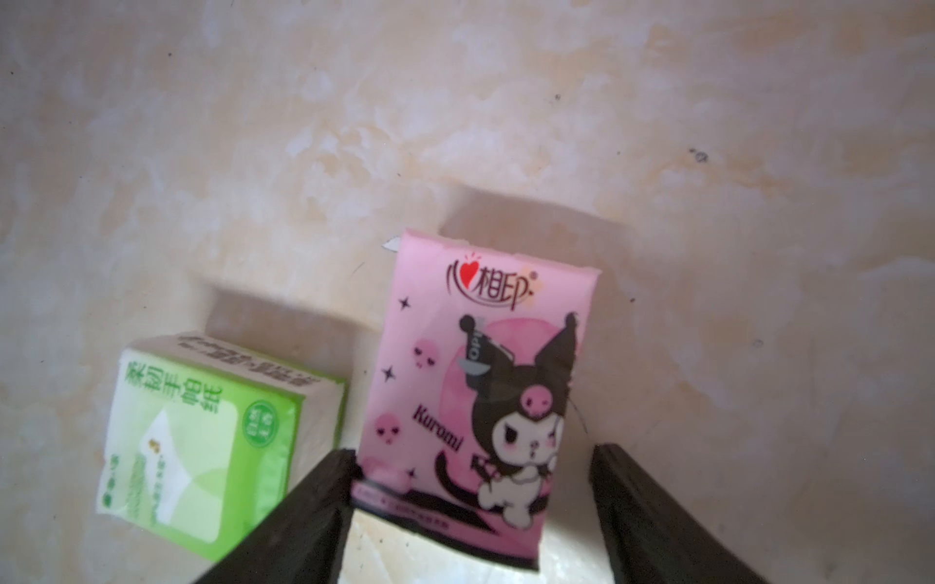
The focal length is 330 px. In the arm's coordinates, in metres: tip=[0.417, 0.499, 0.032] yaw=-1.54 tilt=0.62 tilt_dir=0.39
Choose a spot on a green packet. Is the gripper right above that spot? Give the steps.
Green packet: at (202, 445)
Where the gripper would land: (470, 476)
Error right in the picture ≈ -0.080 m
Error up in the picture ≈ 0.006 m
Picture right, in the arm's axes = (cos(yaw), sin(yaw)) = (cos(-1.54), sin(-1.54)) = (0.031, -1.000)
Picture up, in the arm's axes = (-sin(yaw), cos(yaw)) = (1.000, 0.031)
Move = error right * picture right + error up * picture up = -0.080 * (0.031, -1.000) + 0.006 * (1.000, 0.031) = (0.004, 0.080) m
Goal = tip + move = (0.417, 0.499) + (0.004, 0.080) = (0.421, 0.579) m
Length of the move = sqrt(0.004^2 + 0.080^2) = 0.080 m
Lined up (within 0.02 m)? 0.080 >= 0.02, so no
